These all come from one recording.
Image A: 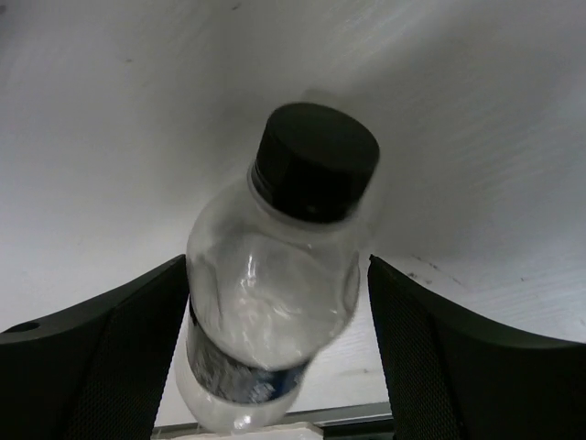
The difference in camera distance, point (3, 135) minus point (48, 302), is -96 mm.
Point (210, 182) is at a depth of 140 mm.
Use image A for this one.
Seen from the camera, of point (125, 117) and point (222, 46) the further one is point (125, 117).
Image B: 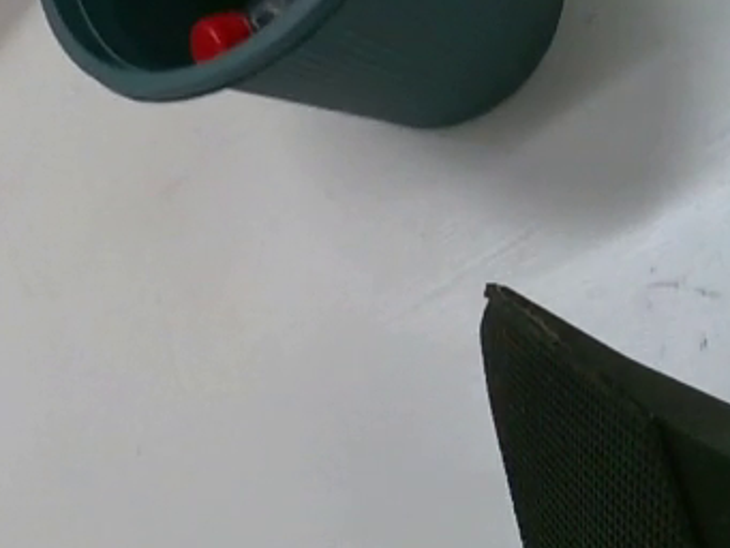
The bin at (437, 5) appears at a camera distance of 392 mm.
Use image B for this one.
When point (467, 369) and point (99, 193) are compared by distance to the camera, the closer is point (467, 369).
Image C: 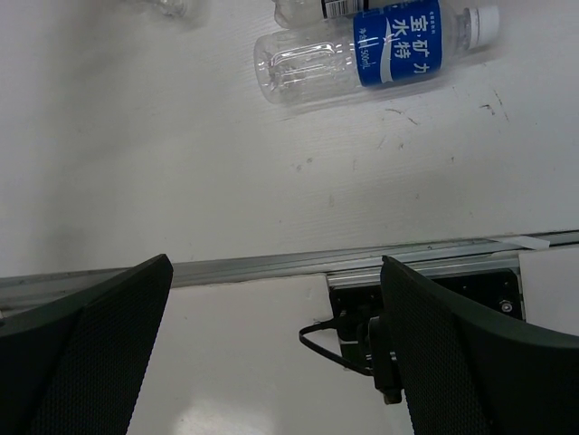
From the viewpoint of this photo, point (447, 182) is 361 mm away.
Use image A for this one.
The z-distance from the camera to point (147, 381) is 108 mm.
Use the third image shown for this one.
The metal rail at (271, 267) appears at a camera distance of 449 mm.
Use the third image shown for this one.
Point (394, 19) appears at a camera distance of 285 mm.
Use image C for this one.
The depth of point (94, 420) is 93 mm.
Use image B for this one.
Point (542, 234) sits 515 mm from the camera.
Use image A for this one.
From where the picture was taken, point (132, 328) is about 97 mm away.
